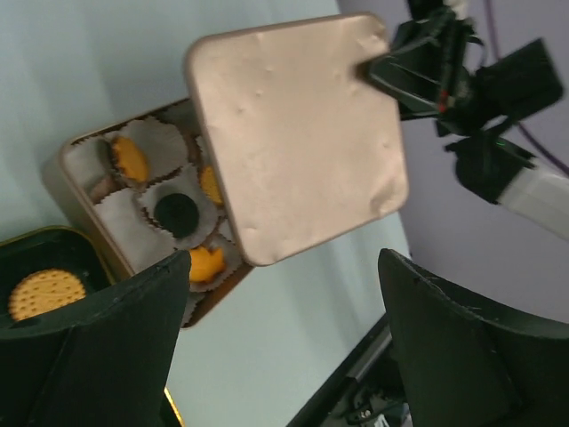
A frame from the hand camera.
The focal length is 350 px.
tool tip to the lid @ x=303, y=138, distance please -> 139 millimetres
